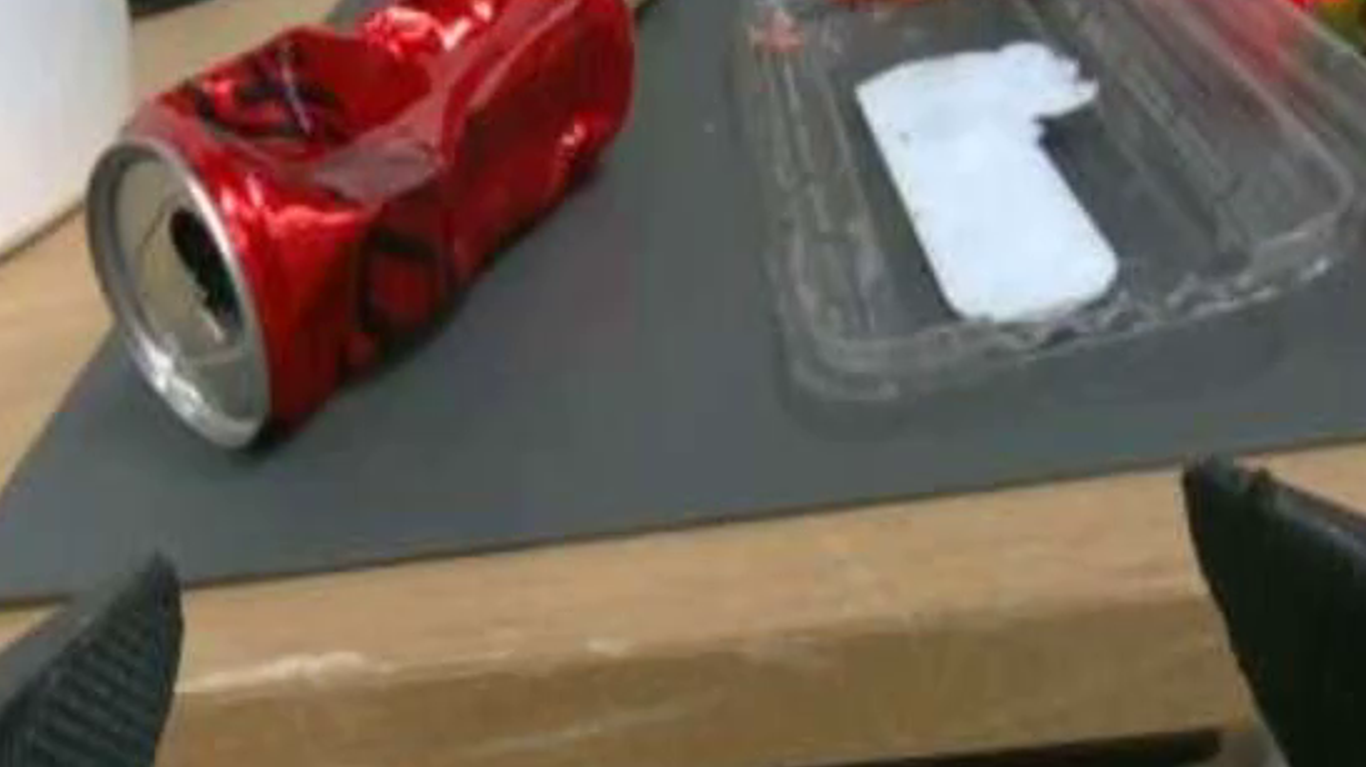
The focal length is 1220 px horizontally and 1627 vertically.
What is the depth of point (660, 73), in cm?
40.1
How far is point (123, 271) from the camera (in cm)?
27.0
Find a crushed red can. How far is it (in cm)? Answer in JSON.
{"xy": [288, 211], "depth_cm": 24.5}
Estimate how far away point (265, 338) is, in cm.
24.5
